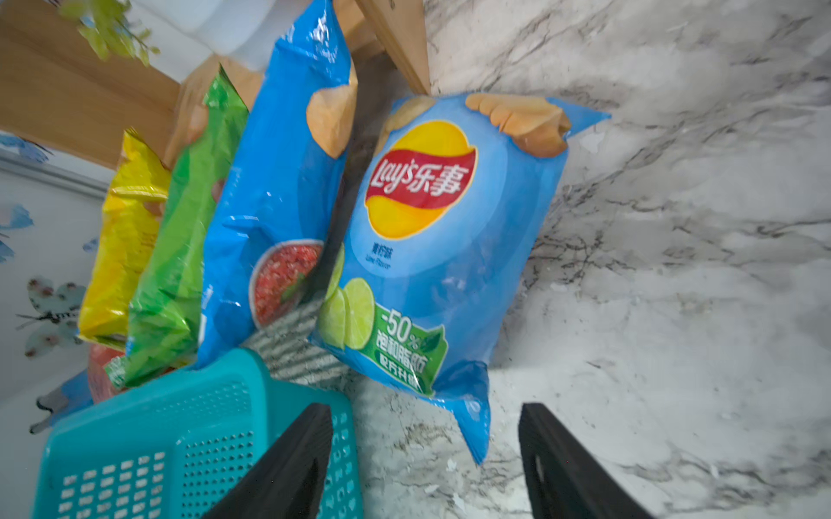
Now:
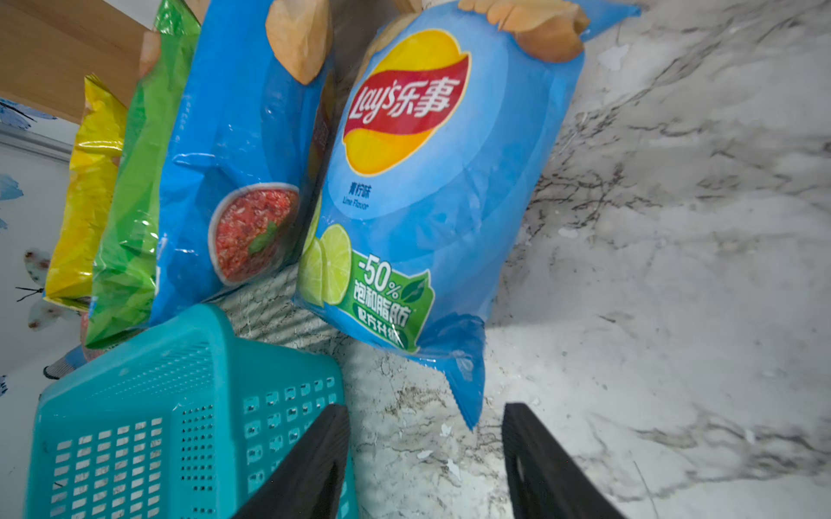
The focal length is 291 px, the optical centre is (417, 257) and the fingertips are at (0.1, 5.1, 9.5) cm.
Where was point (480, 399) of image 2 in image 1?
[487, 438]
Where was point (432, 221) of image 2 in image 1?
[447, 284]
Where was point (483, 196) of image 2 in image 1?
[488, 263]
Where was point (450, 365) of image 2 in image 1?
[459, 406]
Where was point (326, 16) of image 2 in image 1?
[354, 102]
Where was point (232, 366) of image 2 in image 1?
[269, 407]
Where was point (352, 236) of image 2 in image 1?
[375, 290]
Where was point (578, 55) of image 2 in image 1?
[563, 151]
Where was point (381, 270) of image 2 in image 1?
[402, 323]
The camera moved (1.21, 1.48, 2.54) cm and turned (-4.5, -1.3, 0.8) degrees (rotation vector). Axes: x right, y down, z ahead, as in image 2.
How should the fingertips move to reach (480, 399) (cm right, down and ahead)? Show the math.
In image 1: (487, 438)
Lens distortion: small
Corrected for the turn = (487, 438) rotated by (4.5, 1.3, -0.8) degrees = (493, 408)
Parallax in x = 493 - 480 = 13 px
Pixels from centre = 493 - 417 = 76 px
Depth = (focal length · move right - pixels from centre · move ahead) / parallax = (291 · 1.21 - 76 · 2.54) / 13 = (352.11 - 193.04) / 13 = 159.07 / 13 = 12.2 cm
Right of the camera ≈ 2.7 cm
Down from the camera ≈ 5.6 cm
Offset = (right, down, depth) - fingertips = (2.7, 5.6, 12.2) - (0.1, 5.1, 9.5) = (2.6, 0.5, 2.7) cm
Between the fingers? no
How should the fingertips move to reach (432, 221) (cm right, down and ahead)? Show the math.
In image 1: (447, 284)
Lens distortion: small, but non-square pixels can throw off triangulation
Estimated depth ≈ 12.5 cm
Right of the camera ≈ 0.7 cm
Down from the camera ≈ -1.4 cm
Offset = (right, down, depth) - fingertips = (0.7, -1.4, 12.5) - (0.1, 5.1, 9.5) = (0.6, -6.5, 3.0) cm
Between the fingers? no
